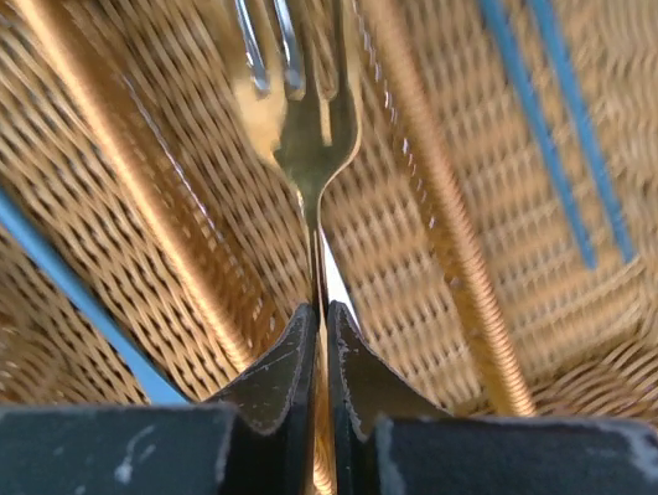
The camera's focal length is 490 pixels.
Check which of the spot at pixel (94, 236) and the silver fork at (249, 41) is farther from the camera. spot at pixel (94, 236)
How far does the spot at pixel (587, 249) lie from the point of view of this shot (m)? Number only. 0.228
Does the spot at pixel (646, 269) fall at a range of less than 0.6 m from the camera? yes
